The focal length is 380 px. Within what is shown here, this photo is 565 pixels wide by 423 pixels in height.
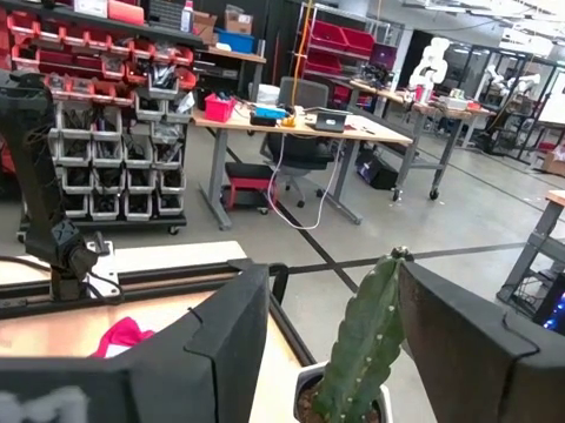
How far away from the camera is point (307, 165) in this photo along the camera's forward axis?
10.355 ft

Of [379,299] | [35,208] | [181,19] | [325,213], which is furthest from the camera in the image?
[325,213]

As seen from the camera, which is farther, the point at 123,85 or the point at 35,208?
the point at 123,85

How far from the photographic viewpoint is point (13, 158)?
540 millimetres

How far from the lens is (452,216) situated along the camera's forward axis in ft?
12.22

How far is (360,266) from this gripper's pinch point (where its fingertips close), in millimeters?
2574

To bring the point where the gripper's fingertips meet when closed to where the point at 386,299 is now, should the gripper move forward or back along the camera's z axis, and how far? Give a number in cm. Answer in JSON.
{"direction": "forward", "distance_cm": 26.6}

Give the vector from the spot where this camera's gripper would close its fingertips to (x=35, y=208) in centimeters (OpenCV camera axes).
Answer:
(-39.3, -2.4, 48.4)

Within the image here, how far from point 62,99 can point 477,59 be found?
5.45 metres

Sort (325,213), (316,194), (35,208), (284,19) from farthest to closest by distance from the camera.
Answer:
(284,19) > (316,194) > (325,213) > (35,208)

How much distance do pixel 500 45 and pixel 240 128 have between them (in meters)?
4.75

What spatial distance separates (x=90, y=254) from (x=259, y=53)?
4.64 metres

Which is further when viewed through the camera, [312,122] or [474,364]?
[312,122]

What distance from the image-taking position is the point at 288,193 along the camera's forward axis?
3492mm

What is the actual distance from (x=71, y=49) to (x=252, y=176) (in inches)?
55.01

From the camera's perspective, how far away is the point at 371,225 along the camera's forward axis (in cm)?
321.6

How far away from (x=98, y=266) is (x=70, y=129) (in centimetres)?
150.8

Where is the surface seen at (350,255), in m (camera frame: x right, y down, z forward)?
(0.483, 0.314, 2.692)

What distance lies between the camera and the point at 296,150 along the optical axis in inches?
121.69

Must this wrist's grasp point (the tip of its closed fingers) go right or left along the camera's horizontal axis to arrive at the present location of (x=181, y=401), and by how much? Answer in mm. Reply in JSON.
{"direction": "left", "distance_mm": 27}

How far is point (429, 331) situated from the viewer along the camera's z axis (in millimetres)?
84

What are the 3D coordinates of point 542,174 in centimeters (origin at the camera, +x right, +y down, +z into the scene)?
(389.3, -55.6, 552.7)

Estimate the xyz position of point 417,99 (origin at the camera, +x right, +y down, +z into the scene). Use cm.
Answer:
(126.3, -105.1, 351.1)

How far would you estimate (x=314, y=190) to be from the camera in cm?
361.2

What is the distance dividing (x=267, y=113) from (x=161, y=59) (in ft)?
2.54

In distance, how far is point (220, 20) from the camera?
15.570ft

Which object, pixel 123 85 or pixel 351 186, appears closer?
pixel 123 85
